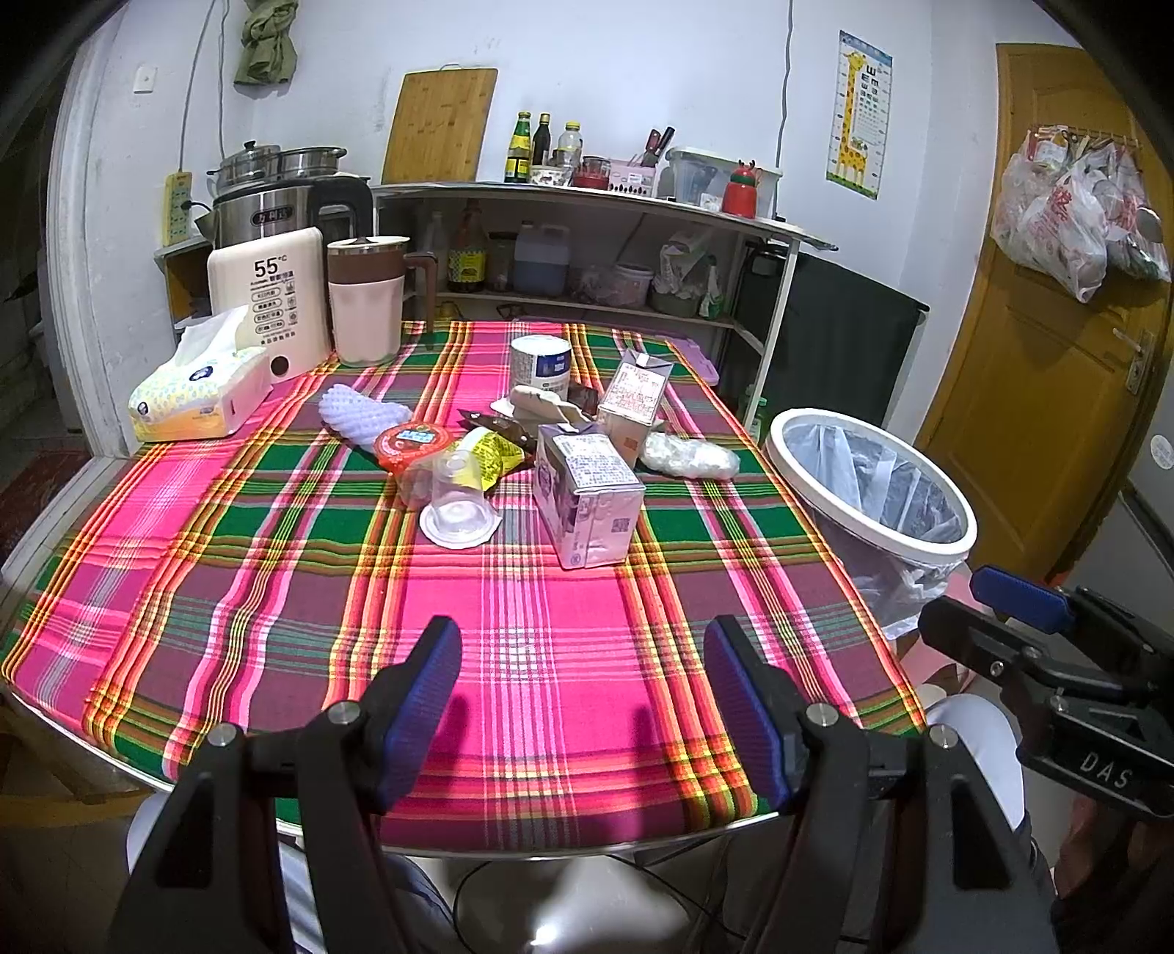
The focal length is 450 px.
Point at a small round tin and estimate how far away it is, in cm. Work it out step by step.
Position in the image: (541, 363)
Edges: (510, 365), (570, 369)
Apparent size = sqrt((570 - 510)^2 + (369 - 365)^2) = 60 px
True size ≈ 4.8 cm
Depth = focal length * true size / apparent size = 450 * 4.8 / 60 = 36.0 cm
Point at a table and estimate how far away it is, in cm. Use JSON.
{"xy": [220, 558], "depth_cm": 20.4}
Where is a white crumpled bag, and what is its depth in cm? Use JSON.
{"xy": [689, 456], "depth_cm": 31.2}
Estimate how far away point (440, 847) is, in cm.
11.9
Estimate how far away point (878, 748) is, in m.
0.063
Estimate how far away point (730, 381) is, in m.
1.350
